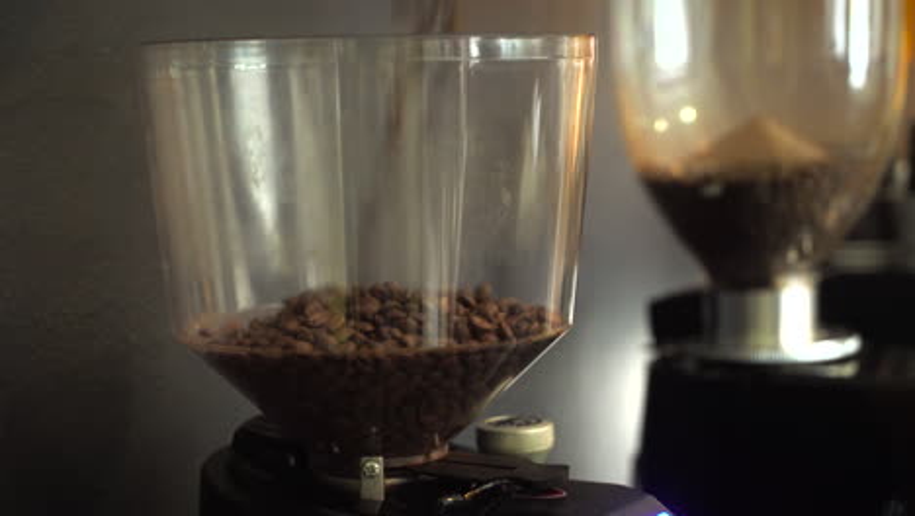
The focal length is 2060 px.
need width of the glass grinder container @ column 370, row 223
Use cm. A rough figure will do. 18
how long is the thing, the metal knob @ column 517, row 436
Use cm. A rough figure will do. 4
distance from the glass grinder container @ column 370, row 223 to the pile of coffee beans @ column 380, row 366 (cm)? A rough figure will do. 6
